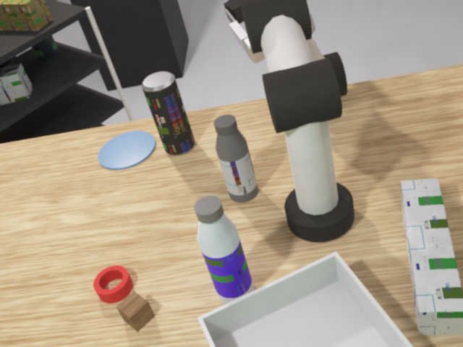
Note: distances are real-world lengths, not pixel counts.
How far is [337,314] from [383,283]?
7.0 cm

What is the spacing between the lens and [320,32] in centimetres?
267.4

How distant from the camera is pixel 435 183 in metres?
0.70

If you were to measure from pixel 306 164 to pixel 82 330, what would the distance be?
0.34 metres

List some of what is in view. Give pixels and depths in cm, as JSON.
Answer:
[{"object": "can", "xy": [168, 113], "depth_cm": 87.2}, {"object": "cube", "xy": [135, 311], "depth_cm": 66.2}]

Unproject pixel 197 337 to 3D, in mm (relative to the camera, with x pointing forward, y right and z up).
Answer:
(649, -40, -190)

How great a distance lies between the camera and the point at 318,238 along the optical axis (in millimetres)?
711

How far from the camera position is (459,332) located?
0.58m

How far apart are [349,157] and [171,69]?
1.88 m

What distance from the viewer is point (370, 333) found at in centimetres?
60.3

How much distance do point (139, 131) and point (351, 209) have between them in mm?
445

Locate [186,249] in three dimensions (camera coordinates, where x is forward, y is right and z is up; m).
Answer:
(0.761, -0.061, -0.103)

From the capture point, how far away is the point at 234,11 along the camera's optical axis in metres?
1.03

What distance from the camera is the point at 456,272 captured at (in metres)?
0.59

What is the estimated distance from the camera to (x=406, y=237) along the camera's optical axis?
0.67 m

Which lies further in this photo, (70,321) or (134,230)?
(134,230)

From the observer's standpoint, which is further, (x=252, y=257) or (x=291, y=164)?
(x=252, y=257)

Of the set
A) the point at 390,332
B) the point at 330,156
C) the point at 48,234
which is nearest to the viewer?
the point at 390,332
